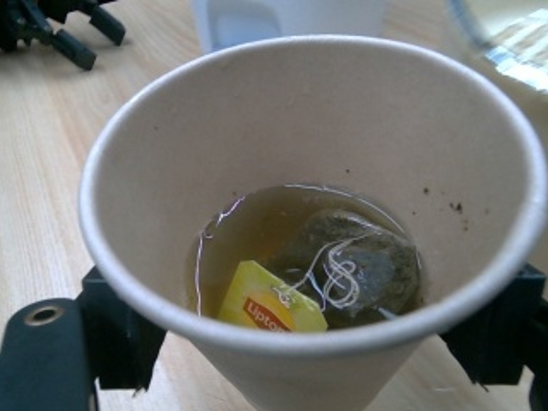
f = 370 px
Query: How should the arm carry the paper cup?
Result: Upright, gentle grip, no tilting.
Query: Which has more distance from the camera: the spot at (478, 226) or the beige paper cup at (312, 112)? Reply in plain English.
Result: The beige paper cup at (312, 112) is the more distant one.
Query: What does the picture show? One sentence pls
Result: A close view down into a paper cup holding a tea bag in liquid, with black gripper parts on either side and a wooden surface below.
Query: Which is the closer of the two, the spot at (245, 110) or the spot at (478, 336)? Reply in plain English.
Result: Going with the spot at (478, 336).
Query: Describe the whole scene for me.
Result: A paper cup with some brownish liquid and a used tea bag in it is in the foreground, between black gripper parts, with a yellow Lipton tag and its string lying inside. Behind it on the light wood surface are a white object, part of a clear or shiny item at the right, and black mechanical parts at the upper left.
